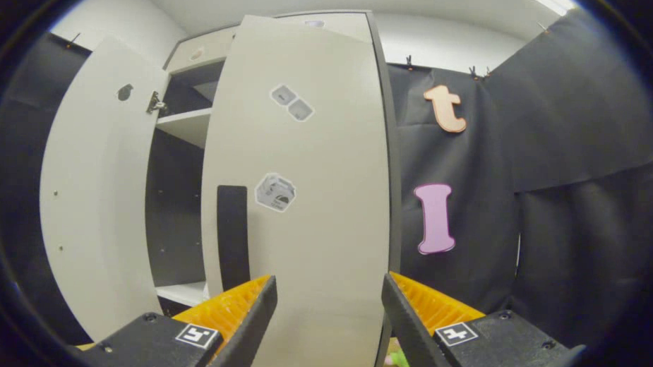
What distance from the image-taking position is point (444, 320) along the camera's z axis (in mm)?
80

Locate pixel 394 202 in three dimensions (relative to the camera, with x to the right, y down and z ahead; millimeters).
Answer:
(102, 32, 323)

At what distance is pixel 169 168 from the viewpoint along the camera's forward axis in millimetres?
473

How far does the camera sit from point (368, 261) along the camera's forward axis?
30.6 centimetres

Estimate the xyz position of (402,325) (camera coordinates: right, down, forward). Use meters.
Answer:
(0.041, 0.086, 0.095)

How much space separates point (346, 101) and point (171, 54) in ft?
1.757

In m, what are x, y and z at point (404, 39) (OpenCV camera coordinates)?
(0.444, -0.931, 0.981)

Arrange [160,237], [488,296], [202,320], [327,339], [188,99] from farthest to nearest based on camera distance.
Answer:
[488,296], [188,99], [160,237], [327,339], [202,320]

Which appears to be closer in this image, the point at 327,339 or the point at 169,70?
the point at 327,339

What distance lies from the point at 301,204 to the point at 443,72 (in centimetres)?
113.0

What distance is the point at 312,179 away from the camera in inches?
12.36

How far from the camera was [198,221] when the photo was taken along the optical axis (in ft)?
1.938

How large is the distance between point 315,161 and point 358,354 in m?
0.381

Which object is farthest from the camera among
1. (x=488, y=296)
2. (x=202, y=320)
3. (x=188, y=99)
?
(x=488, y=296)

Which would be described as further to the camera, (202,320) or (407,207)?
(407,207)

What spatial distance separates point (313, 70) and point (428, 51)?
1051 millimetres

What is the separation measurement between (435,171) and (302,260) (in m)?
0.719

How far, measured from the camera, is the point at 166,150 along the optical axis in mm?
458

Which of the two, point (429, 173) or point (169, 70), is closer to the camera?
point (169, 70)

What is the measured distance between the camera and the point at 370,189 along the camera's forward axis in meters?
0.318

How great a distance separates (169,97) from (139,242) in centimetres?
39.4

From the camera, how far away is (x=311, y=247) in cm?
30.3

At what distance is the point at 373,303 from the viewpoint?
0.298 metres
